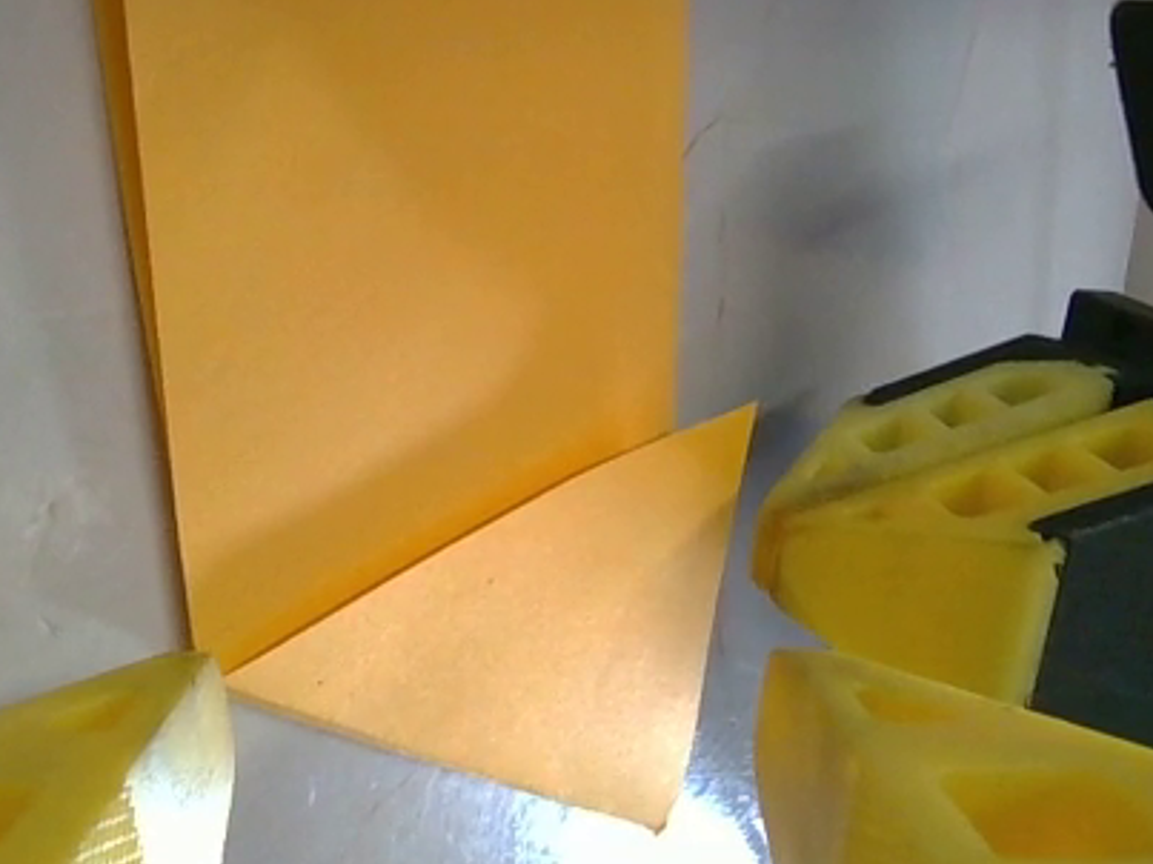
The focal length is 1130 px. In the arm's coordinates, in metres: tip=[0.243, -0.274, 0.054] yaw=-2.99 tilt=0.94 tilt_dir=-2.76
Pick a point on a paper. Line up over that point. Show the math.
Paper: at (413, 121)
Going straight down, the gripper lands at: (195, 573)
Error right in the image ≈ 0.034 m
Error up in the image ≈ 0.043 m
Image right, in the arm's axes = (cos(yaw), sin(yaw)) = (cos(-2.99), sin(-2.99)) = (-0.989, -0.151)
Image up, in the arm's axes = (-sin(yaw), cos(yaw)) = (0.151, -0.989)
Move = error right × image right + error up × image up = 0.034 × (-0.989, -0.151) + 0.043 × (0.151, -0.989) = (-0.027, -0.048) m
Goal = tip + move = (0.243, -0.274) + (-0.027, -0.048) = (0.216, -0.322) m
Distance to move = √((-0.027)² + (-0.048)²) = 0.055 m
Already lined up (within 0.02 m)? 0.055 ≥ 0.02, so no
